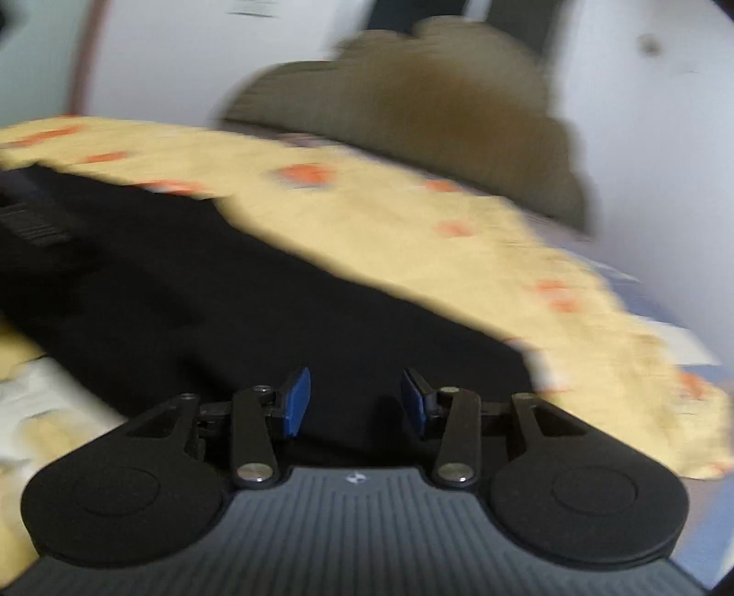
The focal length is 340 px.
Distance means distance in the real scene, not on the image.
Report the point-to-point distance between the spot at pixel <180, 184> and the spot at pixel <311, 3>. 129.1 centimeters
Report the point-to-point distance between the spot at pixel <589, 308> and the spot at pixel <558, 414>. 55.2 centimeters
Report the point-to-point distance between the spot at pixel <228, 112> and the spot at pixel <214, 149>. 85.3 centimeters
